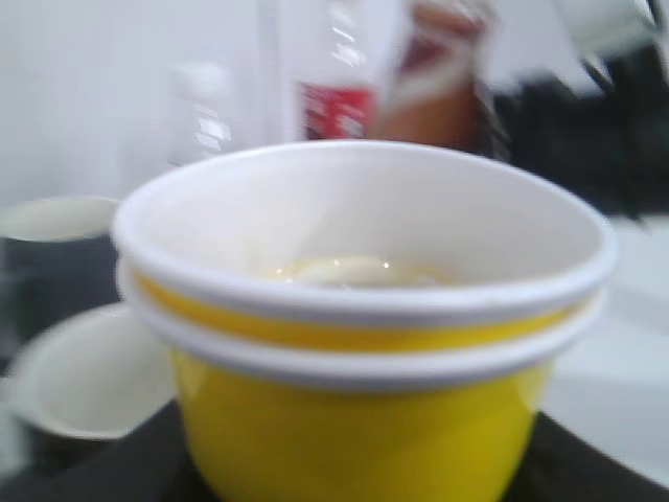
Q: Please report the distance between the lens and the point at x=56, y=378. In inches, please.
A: 7.4 in
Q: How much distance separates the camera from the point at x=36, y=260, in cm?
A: 28.2 cm
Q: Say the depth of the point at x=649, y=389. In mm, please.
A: 307 mm
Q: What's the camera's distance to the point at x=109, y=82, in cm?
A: 44.4 cm
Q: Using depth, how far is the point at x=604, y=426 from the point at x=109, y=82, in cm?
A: 44.2 cm
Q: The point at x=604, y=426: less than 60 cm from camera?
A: Yes
